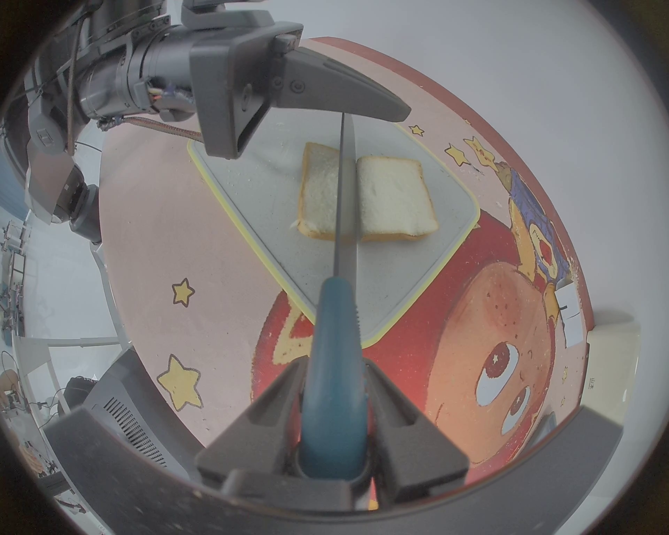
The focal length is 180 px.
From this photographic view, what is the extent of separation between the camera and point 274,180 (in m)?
0.133

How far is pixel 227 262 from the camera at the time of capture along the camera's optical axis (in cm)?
11.7

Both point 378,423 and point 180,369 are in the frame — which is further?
point 180,369

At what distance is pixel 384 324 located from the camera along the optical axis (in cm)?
11.7

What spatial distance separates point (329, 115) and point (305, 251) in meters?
0.161

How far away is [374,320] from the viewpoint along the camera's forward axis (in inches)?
4.60

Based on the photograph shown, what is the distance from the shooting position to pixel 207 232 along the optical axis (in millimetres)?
120

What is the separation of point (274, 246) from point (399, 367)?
0.405 ft

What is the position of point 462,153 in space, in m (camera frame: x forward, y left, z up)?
(0.181, -0.169, 0.150)

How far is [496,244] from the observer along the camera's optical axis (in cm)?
15.3

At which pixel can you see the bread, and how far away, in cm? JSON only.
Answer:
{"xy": [390, 198], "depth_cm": 12.7}

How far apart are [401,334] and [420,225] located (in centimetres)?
8.1

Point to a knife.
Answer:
(345, 209)

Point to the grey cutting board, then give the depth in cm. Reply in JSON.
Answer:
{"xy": [258, 181], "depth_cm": 13.2}

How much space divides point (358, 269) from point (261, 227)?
0.248 feet

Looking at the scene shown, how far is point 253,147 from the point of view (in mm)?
140

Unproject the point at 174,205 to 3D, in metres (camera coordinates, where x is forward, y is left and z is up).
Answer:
(0.121, 0.139, 0.054)

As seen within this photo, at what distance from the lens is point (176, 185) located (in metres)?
0.125

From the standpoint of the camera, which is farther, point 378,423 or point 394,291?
point 394,291

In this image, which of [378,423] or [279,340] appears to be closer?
[378,423]
